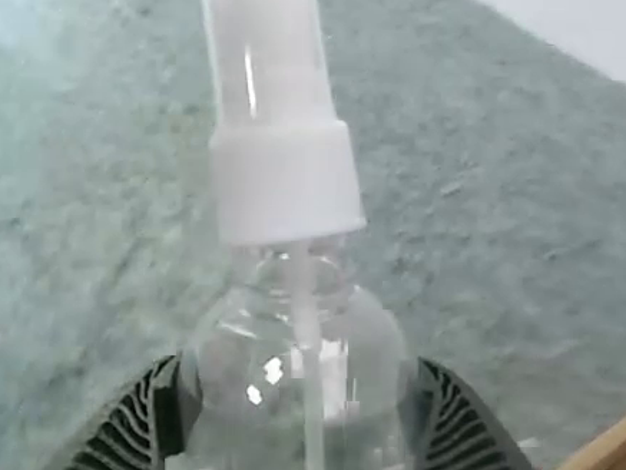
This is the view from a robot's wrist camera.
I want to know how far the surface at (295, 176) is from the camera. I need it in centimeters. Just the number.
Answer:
10.7
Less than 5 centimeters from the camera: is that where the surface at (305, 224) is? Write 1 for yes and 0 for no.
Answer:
0
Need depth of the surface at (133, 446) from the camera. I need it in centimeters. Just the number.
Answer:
10.0
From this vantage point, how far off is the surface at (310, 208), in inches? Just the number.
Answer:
4.3
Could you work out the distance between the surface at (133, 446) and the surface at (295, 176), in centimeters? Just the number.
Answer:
4.9
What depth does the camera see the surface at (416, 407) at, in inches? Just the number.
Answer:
4.7
